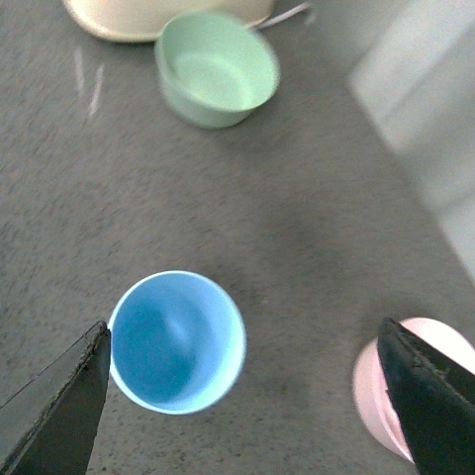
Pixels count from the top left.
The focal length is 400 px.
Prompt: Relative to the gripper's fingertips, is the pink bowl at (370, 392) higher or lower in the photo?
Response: Lower

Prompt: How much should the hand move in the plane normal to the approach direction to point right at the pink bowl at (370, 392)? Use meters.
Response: 0.120 to the right / 0.194 down

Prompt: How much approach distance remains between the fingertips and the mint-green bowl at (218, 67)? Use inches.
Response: 15.2

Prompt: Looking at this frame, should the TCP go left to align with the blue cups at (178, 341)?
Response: Yes

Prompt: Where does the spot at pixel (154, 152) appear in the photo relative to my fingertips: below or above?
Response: Above

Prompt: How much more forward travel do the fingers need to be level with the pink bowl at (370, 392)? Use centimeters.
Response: 13.8

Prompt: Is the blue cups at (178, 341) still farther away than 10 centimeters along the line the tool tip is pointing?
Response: Yes

